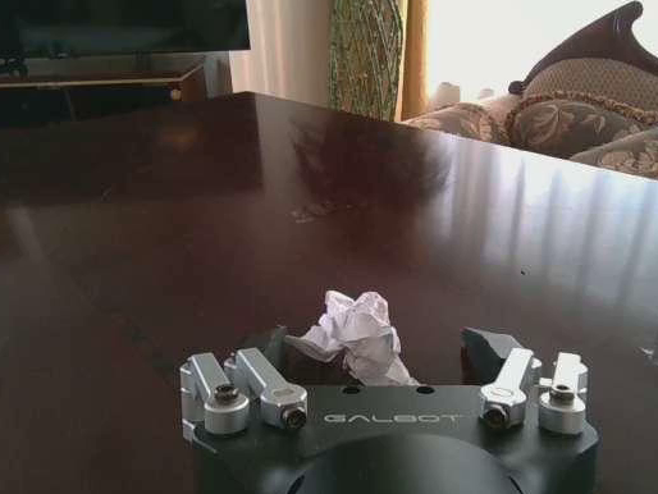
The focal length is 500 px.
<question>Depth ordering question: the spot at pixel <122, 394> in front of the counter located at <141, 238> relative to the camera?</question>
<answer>yep</answer>
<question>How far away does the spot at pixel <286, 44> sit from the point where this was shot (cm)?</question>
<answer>Maybe 263.1 centimetres.</answer>
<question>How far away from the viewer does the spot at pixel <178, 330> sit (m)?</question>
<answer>I'd estimate 0.248 metres.</answer>
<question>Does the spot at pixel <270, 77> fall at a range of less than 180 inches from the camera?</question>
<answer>yep</answer>
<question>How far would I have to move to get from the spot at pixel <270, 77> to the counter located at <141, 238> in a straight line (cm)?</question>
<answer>My estimate is 248.3 centimetres.</answer>
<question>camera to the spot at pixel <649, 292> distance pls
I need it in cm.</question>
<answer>It's roughly 25.7 centimetres from the lens.</answer>
